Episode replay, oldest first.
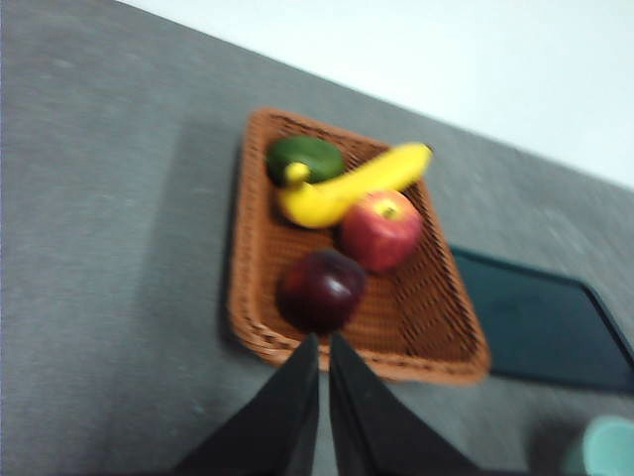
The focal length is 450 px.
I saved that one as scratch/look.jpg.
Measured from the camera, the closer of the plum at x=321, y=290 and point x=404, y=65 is the plum at x=321, y=290.
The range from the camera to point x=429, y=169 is 64.9 cm.
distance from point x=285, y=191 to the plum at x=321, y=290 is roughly 9.9 cm
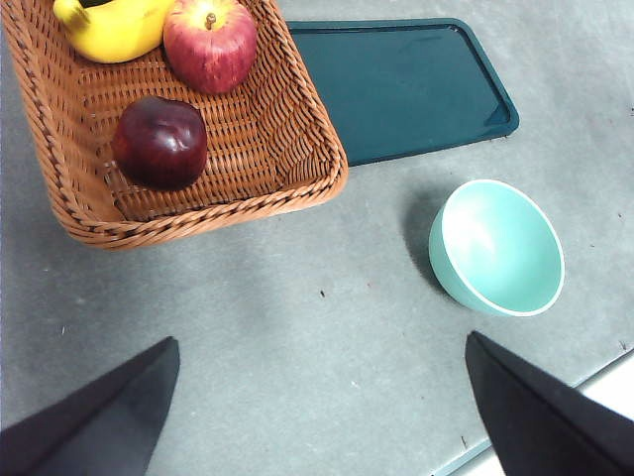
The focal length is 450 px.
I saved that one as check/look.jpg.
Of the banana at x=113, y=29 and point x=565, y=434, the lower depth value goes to point x=565, y=434.
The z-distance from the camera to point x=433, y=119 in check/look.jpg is 47.8 cm.
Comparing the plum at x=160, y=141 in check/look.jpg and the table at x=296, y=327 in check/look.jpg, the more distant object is the table.
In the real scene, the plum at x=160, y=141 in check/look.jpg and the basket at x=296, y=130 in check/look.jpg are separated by 11.4 cm, point to point.
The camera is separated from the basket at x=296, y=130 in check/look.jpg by 36.2 cm.
